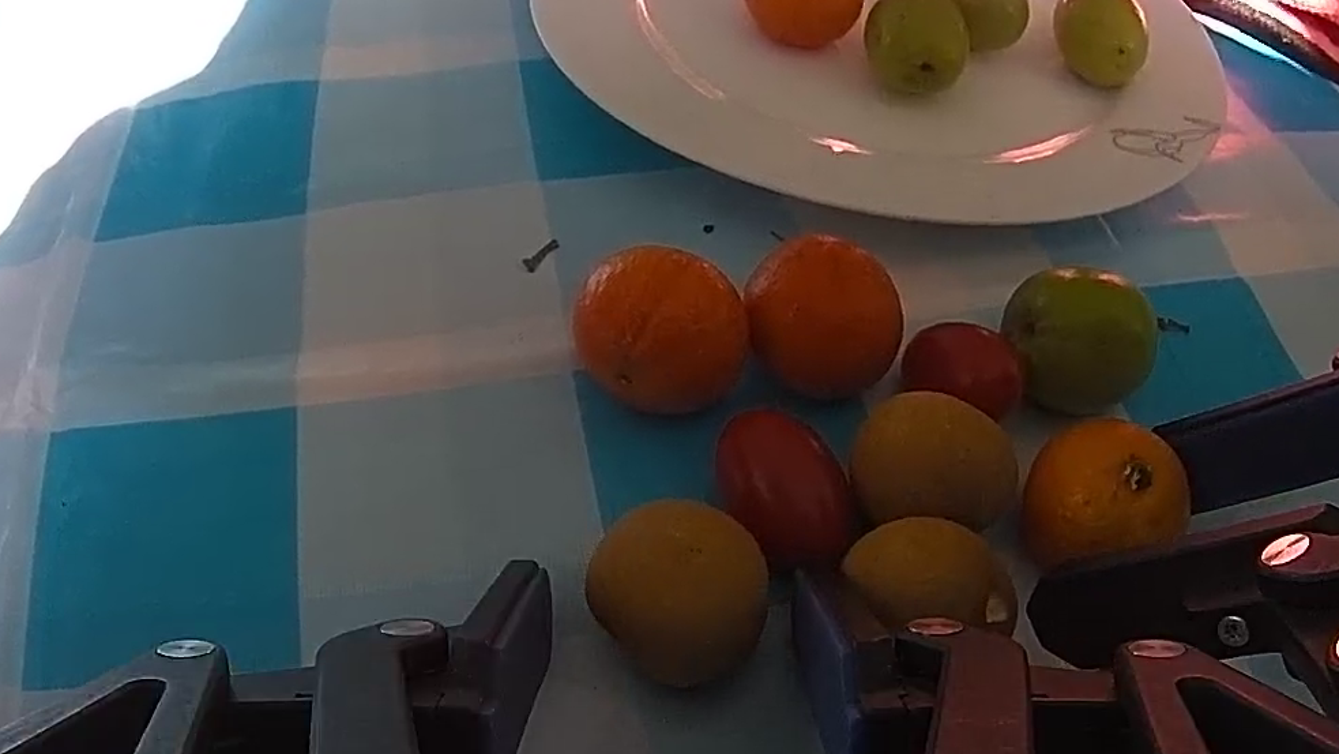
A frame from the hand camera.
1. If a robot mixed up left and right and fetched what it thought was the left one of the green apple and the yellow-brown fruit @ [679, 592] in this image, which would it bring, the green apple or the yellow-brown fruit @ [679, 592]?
The green apple.
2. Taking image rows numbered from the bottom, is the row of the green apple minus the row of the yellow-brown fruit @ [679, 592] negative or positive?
Positive.
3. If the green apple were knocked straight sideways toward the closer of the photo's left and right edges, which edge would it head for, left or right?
Right.
